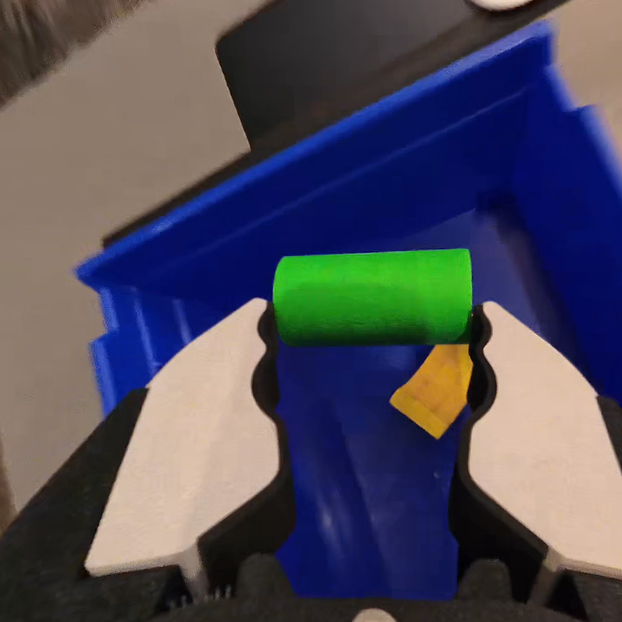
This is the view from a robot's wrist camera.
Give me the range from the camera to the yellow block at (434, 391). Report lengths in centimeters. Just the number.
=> 21.9
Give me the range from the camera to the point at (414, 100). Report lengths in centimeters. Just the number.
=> 15.8
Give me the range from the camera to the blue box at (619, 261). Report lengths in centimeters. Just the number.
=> 13.7
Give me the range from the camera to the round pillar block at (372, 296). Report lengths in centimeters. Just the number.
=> 13.1
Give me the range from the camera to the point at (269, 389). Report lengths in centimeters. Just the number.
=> 10.2
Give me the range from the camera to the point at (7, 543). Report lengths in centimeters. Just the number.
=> 6.8
